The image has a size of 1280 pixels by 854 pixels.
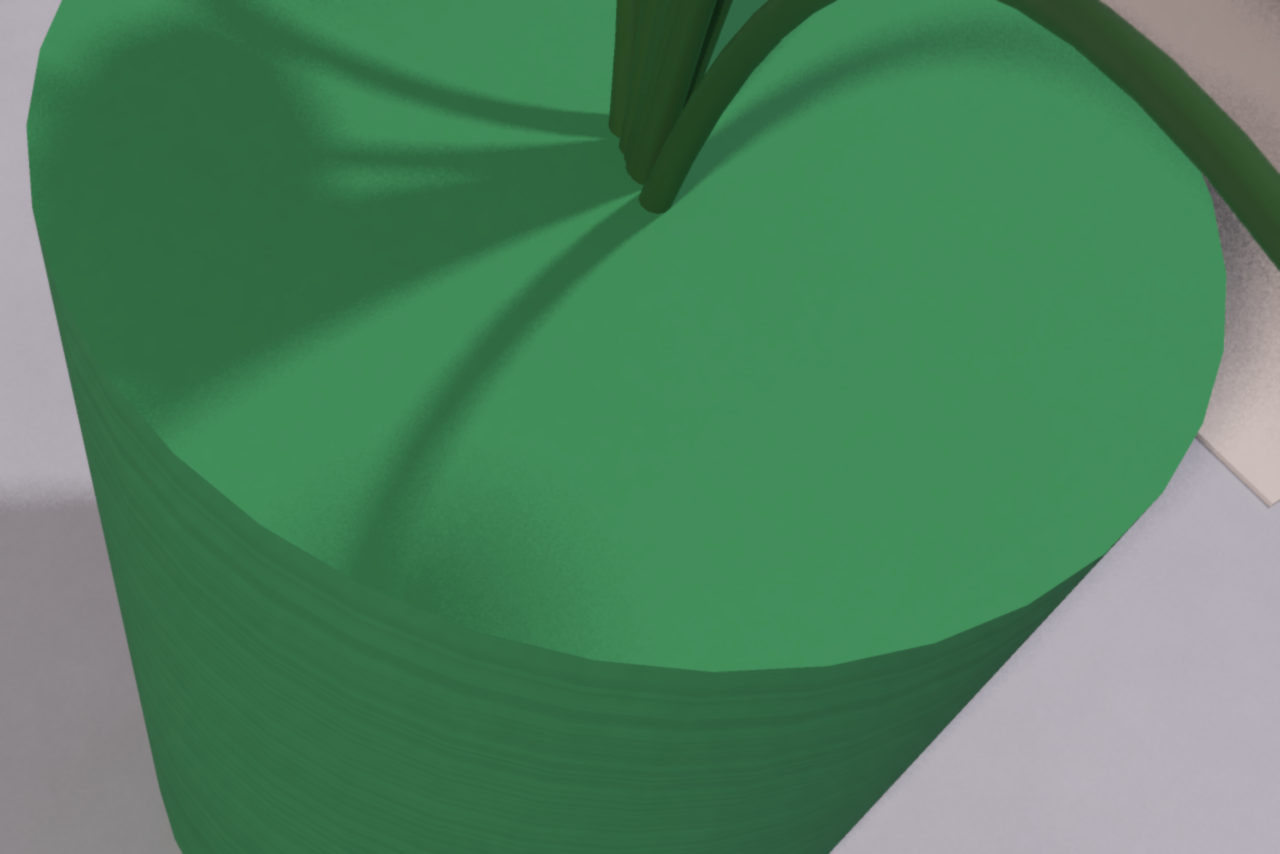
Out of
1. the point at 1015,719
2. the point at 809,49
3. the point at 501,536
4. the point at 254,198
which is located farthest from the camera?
the point at 1015,719

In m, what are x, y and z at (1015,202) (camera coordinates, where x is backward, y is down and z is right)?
(-0.341, -0.027, 0.045)

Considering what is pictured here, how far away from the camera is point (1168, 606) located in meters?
0.474

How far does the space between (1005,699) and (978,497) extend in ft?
0.495

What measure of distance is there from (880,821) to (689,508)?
5.82 inches

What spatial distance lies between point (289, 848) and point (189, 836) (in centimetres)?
3.9

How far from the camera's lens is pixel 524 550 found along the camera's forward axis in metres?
0.294

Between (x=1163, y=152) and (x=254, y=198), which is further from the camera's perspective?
(x=1163, y=152)

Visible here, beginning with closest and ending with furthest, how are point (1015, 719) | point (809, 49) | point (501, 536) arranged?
point (501, 536) → point (809, 49) → point (1015, 719)

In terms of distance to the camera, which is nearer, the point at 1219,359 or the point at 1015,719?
the point at 1219,359

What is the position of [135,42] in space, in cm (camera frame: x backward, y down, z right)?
(-32.9, -4.5, -5.9)

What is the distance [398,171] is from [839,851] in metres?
0.154

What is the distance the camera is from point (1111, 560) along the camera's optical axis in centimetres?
47.8

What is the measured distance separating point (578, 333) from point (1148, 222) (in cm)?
7.6

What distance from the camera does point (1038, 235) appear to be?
1.109 feet

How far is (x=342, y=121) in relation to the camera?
0.328 metres

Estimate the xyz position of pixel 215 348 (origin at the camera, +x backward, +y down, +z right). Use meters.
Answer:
(-0.303, -0.008, -0.046)

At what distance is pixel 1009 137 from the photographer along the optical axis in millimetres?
348

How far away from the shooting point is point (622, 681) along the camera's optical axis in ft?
0.956

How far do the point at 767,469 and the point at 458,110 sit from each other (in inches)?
2.38

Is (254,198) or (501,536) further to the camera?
(254,198)

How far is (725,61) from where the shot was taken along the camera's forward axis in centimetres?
29.5

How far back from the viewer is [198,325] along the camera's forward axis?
0.305 m
